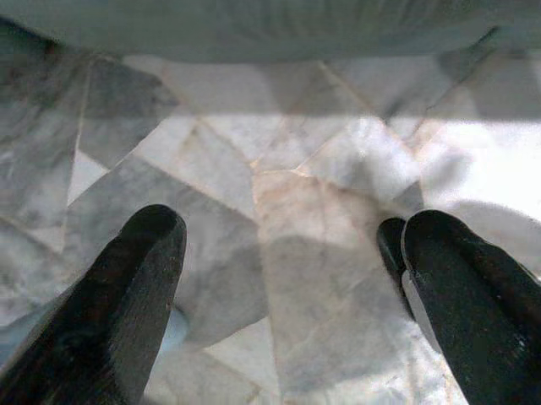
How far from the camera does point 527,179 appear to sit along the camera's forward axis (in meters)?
0.575

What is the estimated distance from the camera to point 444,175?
609 mm

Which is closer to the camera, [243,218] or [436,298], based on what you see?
[436,298]

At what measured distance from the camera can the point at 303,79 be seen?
662 mm

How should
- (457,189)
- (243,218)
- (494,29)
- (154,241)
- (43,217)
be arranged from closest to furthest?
(154,241) < (494,29) < (457,189) < (243,218) < (43,217)

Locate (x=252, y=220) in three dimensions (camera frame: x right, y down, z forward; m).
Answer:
(-0.040, 0.037, 0.703)

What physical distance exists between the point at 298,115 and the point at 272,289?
13.81 inches

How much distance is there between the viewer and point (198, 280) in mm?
742

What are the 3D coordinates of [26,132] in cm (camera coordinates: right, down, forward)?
(-62.0, -17.9, 87.1)

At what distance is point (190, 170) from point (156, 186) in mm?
89

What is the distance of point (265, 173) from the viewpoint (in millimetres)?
691

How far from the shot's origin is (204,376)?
752 millimetres

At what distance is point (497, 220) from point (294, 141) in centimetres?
38.5

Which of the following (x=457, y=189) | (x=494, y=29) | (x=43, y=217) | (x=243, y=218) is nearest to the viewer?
(x=494, y=29)

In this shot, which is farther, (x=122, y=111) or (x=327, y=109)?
(x=122, y=111)

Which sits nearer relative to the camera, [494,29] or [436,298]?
[436,298]

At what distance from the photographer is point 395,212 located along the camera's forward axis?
0.633 metres

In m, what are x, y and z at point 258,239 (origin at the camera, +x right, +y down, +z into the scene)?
(-0.028, 0.074, 0.702)

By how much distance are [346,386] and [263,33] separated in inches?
25.33

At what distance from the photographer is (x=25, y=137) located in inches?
34.34

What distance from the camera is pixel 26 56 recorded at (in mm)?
773

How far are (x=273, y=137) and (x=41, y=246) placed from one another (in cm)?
65.9

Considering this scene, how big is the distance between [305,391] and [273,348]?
0.345 ft
